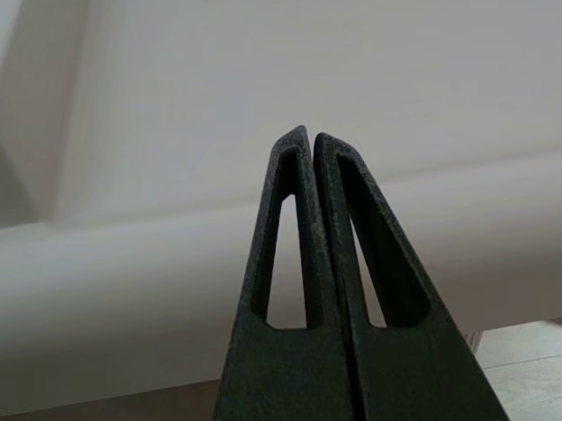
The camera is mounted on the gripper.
Query: What is the true 3D distance from pixel [0, 146] to pixel [90, 51]?
Result: 12.3 centimeters.
Query: What's the camera's distance to pixel [548, 107]?
Result: 24.6 centimeters.
Query: Can you estimate how far pixel [36, 68] is from pixel [111, 323]?
Result: 11.4 centimeters.
Query: Quick one: pixel [90, 51] nearer the lens than pixel [287, 312]? Write 1 for yes and 0 for no.
Result: 0
Query: Given pixel [111, 323] and pixel [36, 68], return the one closer to the camera.
Result: Pixel [111, 323].
Query: Is the camera more than 10 centimeters away from pixel [0, 146]? Write 1 for yes and 0 for no.
Result: 1
